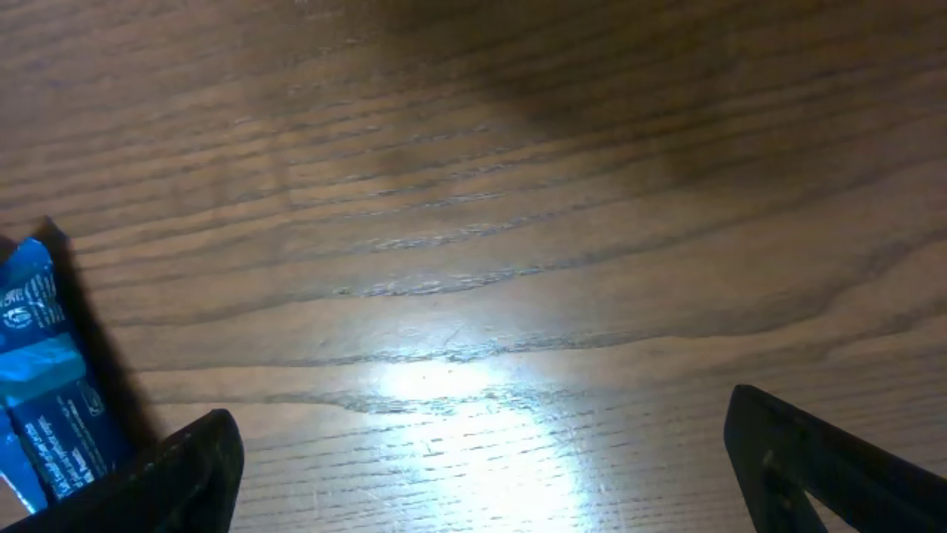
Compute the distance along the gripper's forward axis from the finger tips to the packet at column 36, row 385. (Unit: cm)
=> 6.2
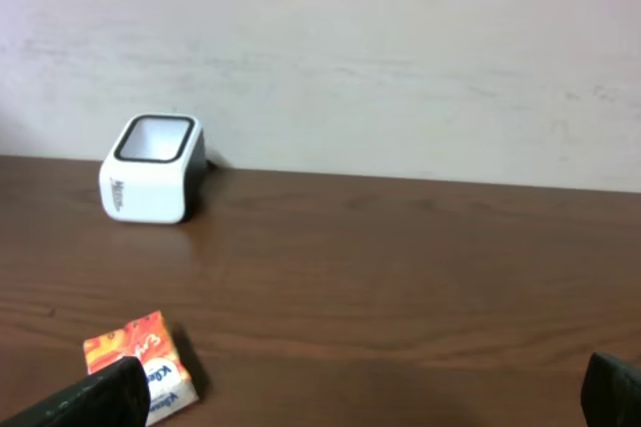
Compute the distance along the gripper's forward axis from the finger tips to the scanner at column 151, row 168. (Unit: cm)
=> 35.9
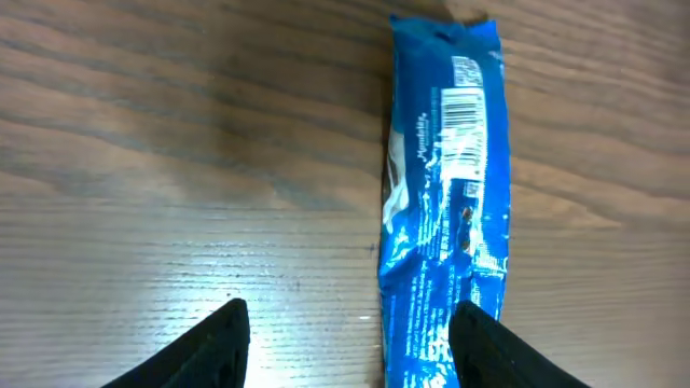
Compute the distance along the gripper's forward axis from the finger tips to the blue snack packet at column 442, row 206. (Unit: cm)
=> 5.1
